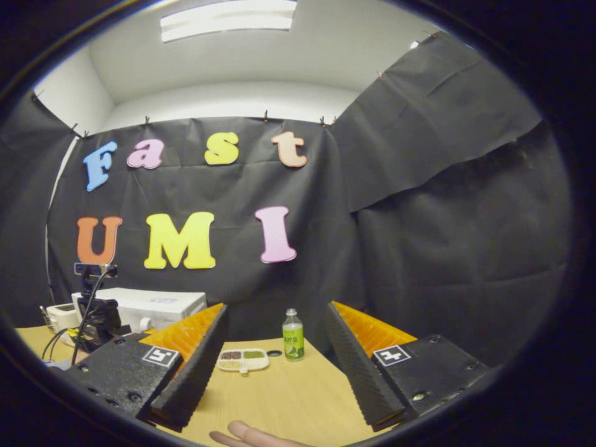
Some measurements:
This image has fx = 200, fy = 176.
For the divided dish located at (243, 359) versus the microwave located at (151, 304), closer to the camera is the microwave.
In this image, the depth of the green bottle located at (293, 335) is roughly forty-eight centimetres.
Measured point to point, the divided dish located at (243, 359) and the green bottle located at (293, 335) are twenty centimetres apart.
